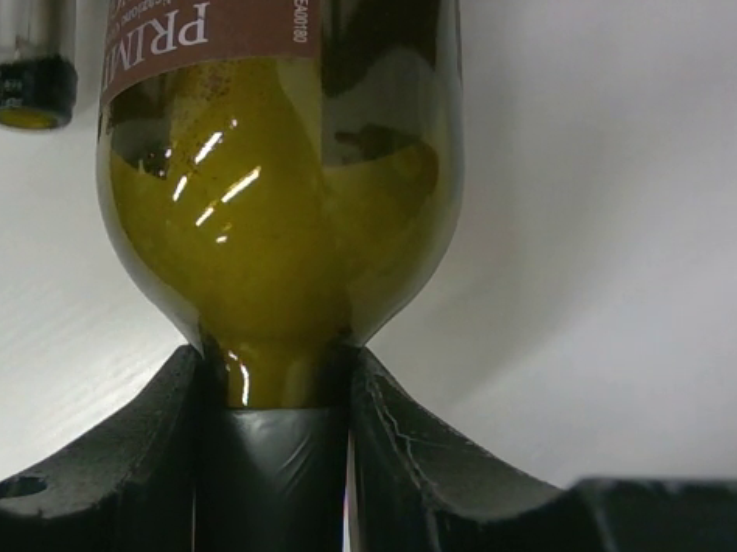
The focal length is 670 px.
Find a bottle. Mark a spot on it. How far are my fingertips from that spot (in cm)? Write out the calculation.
Where the fingertips would meet: pixel (275, 358), depth ≈ 15.0 cm
Bottle: pixel (279, 206), depth ≈ 10.8 cm
Forward = object depth - fingertip depth = 10.8 - 15.0 = -4.2 cm
Right of the fingertips ≈ 0.1 cm
Down from the fingertips ≈ -2.9 cm
Straight-line distance = √(forward² + right² + down²) = √((-4.2)² + 0.1² + (-2.9)²) = 5.1 cm
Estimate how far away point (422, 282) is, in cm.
12.7
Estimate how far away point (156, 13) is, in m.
0.116
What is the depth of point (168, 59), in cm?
11.2
